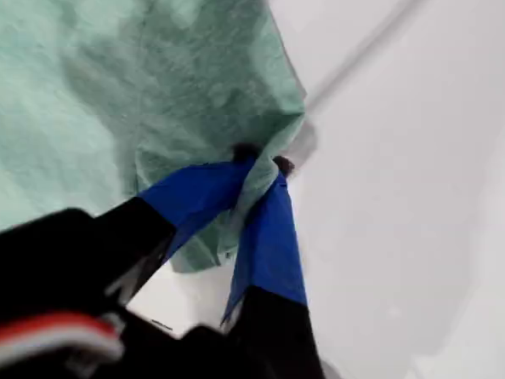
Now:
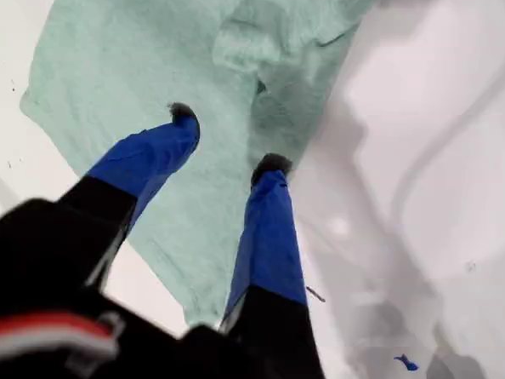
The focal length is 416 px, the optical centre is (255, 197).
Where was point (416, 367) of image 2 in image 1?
hidden
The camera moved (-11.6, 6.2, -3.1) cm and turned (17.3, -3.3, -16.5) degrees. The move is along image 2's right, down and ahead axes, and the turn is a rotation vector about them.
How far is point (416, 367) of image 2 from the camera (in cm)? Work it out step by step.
Same point in image 1: hidden, so can't triangulate
Depth ≈ 24.9 cm
